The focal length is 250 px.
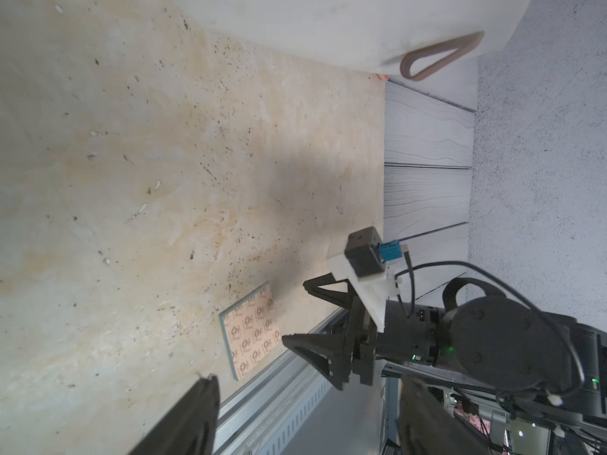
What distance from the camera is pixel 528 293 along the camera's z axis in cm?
61.7

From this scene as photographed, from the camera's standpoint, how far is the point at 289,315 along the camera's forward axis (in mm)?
355

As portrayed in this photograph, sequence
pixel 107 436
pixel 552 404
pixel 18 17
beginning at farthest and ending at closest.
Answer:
pixel 552 404
pixel 107 436
pixel 18 17

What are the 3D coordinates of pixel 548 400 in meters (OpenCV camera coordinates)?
(0.194, 0.128, 0.198)

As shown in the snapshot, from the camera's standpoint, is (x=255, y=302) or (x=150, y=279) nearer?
(x=150, y=279)

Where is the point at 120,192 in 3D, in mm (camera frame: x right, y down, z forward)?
(-129, -22, 178)

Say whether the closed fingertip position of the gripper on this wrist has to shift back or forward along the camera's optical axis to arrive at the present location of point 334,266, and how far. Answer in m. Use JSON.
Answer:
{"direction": "forward", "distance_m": 0.122}

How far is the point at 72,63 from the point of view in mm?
157

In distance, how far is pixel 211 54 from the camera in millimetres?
240

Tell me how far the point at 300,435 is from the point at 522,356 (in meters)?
0.351

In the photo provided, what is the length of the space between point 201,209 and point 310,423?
1.262ft

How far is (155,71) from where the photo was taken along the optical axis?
198 mm

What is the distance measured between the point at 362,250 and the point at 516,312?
10.6 cm

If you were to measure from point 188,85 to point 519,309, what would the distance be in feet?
0.969

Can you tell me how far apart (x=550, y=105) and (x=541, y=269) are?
34.3 centimetres

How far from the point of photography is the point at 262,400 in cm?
31.0

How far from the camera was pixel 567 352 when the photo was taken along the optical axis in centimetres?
15.8

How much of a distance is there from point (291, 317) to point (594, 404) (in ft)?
0.961

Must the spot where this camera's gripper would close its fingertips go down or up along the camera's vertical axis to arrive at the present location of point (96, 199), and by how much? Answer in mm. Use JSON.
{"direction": "up", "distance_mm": 72}

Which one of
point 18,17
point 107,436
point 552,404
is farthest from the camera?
point 552,404

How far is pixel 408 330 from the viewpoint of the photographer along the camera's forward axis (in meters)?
0.242

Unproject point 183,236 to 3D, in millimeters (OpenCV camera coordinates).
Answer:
(-104, 8, 218)

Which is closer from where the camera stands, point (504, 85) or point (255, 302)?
point (255, 302)

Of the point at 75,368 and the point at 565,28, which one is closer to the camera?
the point at 75,368

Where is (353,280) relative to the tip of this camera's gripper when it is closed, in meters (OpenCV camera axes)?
(0.043, -0.013, 0.121)

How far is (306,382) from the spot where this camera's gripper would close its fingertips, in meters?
0.349

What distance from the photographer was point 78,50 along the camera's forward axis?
0.523 ft
